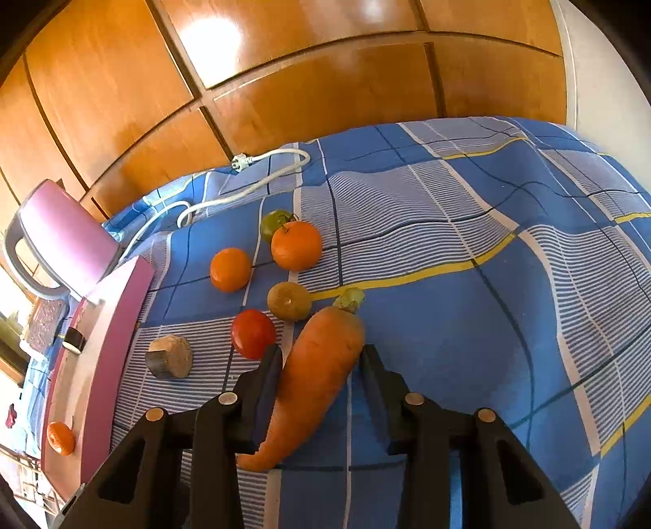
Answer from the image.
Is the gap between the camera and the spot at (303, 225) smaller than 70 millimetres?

no

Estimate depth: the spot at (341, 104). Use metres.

about 0.335 metres

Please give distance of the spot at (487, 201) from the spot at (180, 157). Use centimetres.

about 49.3 centimetres

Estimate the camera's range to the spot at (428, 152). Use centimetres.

about 25.2 centimetres

